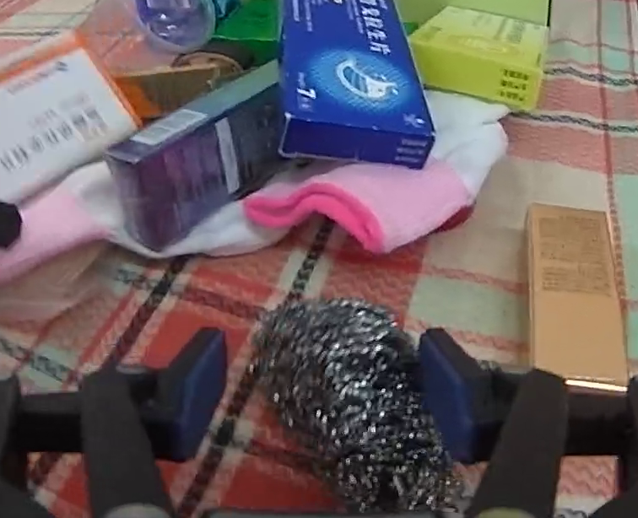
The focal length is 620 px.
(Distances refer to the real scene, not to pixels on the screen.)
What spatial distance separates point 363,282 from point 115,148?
0.10 m

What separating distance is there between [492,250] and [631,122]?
132 millimetres

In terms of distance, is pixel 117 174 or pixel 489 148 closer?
pixel 117 174

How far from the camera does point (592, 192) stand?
267 mm

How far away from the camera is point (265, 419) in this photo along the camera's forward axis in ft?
0.64

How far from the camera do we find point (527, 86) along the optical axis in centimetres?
26.3

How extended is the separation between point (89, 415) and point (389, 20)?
0.794ft

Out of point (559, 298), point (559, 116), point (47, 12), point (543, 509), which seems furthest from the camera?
point (47, 12)

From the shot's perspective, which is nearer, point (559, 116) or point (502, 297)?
point (502, 297)

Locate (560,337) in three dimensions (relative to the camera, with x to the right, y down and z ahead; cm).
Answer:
(7.4, 2.6, 18.4)

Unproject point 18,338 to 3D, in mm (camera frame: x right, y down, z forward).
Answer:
(-116, 33, 223)

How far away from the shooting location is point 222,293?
23.8cm

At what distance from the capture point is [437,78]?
0.28m

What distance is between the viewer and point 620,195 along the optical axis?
26.3cm

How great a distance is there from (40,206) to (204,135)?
3.01 inches

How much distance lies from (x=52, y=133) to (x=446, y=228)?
0.558 feet

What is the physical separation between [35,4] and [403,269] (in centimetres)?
47.3

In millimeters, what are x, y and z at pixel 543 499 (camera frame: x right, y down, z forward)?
(25, 27, 64)

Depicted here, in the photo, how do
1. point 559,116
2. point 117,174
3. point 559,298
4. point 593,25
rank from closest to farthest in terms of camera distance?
1. point 559,298
2. point 117,174
3. point 559,116
4. point 593,25

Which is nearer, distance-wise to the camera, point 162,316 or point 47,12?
point 162,316

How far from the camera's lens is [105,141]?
0.828 feet

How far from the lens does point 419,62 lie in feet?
0.91

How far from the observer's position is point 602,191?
0.27 m
